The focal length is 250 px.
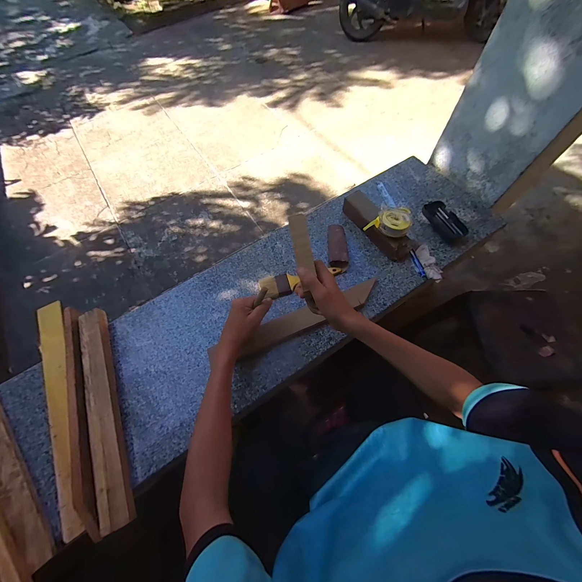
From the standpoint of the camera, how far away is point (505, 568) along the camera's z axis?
0.542 feet

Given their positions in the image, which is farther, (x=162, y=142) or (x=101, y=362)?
(x=162, y=142)

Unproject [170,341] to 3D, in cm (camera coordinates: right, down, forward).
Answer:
(-24.1, 10.0, 50.8)

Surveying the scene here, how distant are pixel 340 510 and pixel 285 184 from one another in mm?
1855

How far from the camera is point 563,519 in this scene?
168 millimetres

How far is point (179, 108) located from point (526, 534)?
2.998 meters

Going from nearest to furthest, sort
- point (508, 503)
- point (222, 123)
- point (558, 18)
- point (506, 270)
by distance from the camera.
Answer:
point (508, 503) < point (558, 18) < point (506, 270) < point (222, 123)

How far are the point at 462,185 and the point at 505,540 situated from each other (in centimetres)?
70.3

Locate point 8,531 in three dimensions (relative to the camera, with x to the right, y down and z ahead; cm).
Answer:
(-40.9, 34.8, 36.9)

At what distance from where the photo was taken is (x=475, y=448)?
0.857 ft

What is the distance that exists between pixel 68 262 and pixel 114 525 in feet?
5.701

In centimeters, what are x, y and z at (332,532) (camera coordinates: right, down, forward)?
(4.5, 26.0, 27.4)

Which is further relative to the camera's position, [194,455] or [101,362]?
[101,362]

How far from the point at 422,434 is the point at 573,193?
6.386 feet

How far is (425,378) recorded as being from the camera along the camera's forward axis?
360 mm

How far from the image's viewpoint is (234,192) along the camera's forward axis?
1.810 metres

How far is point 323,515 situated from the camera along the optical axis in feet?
1.053

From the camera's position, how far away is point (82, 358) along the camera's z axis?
0.470 metres

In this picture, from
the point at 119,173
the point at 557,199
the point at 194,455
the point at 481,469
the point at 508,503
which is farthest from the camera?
the point at 119,173

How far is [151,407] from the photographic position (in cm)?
45.4

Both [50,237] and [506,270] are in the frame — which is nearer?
[506,270]

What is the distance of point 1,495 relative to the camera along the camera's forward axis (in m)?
0.388

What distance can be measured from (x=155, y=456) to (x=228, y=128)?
2.423 metres
